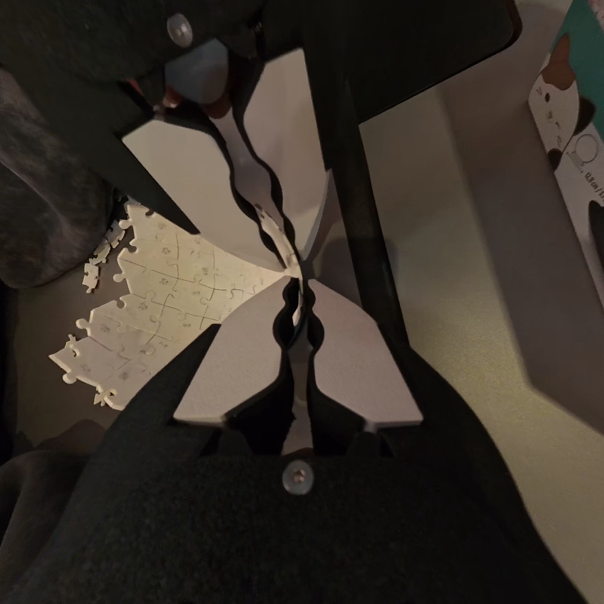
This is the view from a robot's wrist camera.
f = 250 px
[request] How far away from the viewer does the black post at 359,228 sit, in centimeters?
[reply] It's 17.4 centimeters away.
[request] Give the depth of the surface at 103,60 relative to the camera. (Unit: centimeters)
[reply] Depth: 6.5 centimeters.
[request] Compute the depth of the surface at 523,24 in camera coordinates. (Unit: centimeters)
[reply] 14.0 centimeters or so.
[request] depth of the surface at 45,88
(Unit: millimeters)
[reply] Approximately 68 millimeters.
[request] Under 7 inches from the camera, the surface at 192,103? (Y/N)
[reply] Y.
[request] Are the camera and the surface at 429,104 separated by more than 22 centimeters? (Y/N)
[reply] N.
